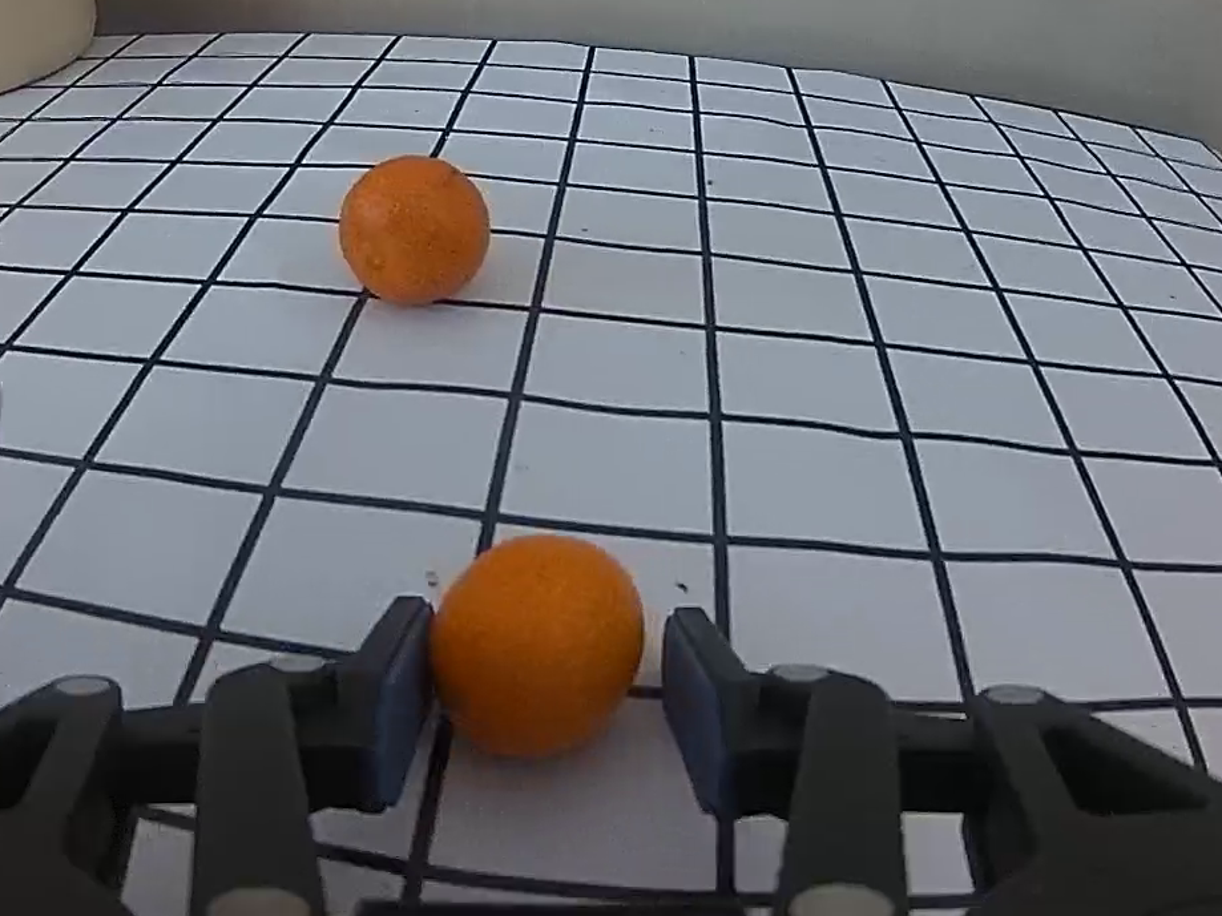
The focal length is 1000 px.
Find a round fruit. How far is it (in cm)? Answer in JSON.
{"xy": [536, 636], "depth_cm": 12.9}
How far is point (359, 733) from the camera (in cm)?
9.5
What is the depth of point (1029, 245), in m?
0.322
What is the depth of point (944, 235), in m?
0.321
